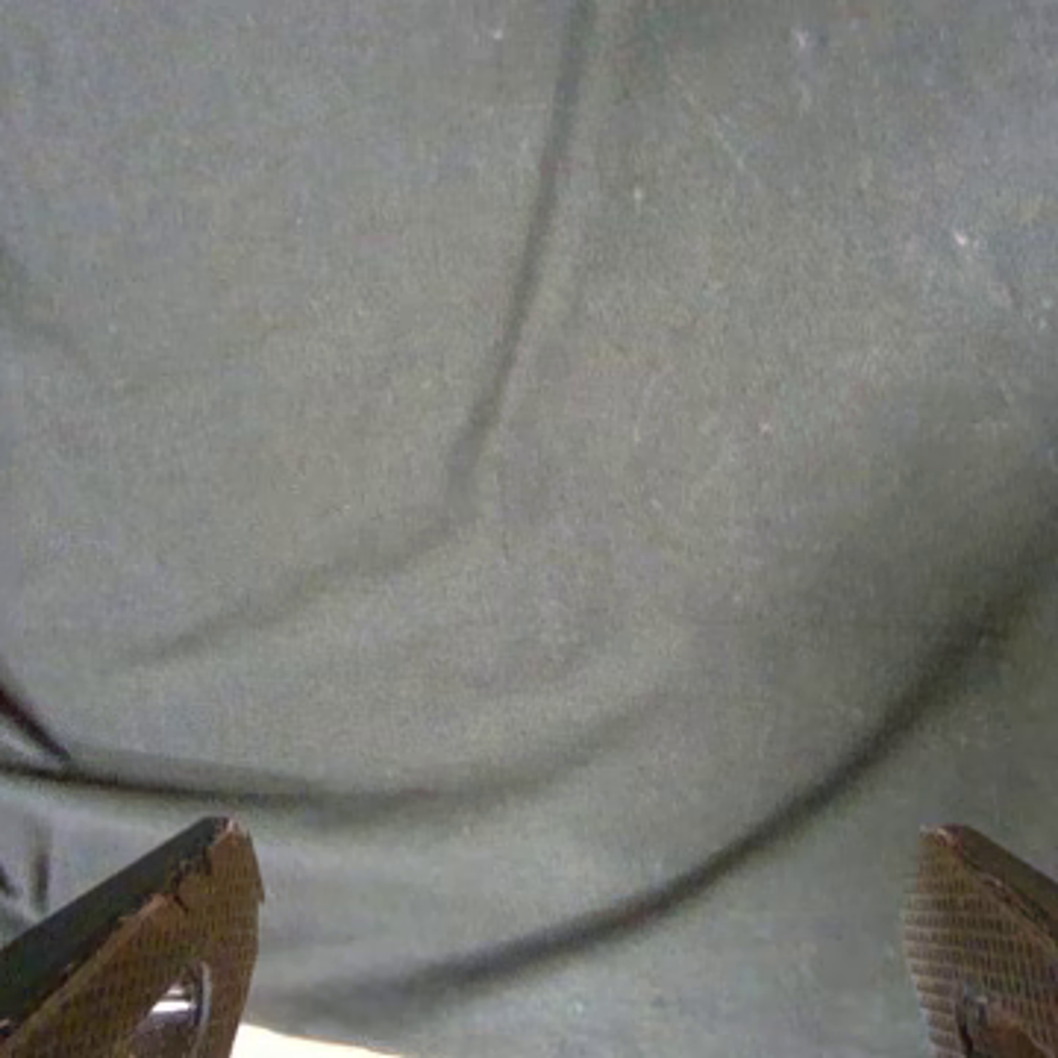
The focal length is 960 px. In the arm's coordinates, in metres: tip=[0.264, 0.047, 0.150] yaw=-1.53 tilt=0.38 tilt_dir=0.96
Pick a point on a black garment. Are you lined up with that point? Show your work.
Black garment: pixel (486, 439)
Going straight down, the gripper lands at: (772, 540)
Error right in the image: about -0.079 m
Error up in the image: about 0.022 m
Image right, in the arm's axes = (cos(yaw), sin(yaw)) = (cos(-1.53), sin(-1.53)) = (0.041, -0.999)
Image up, in the arm's axes = (-sin(yaw), cos(yaw)) = (0.999, 0.041)
Move = error right * image right + error up * image up = -0.079 * (0.041, -0.999) + 0.022 * (0.999, 0.041) = (0.019, 0.080) m
Target = tip + move = (0.264, 0.047) + (0.019, 0.080) = (0.283, 0.127) m
Distance to move = sqrt(0.019^2 + 0.080^2) = 0.082 m
Lined up (within 0.02 m)? 0.082 >= 0.02, so no
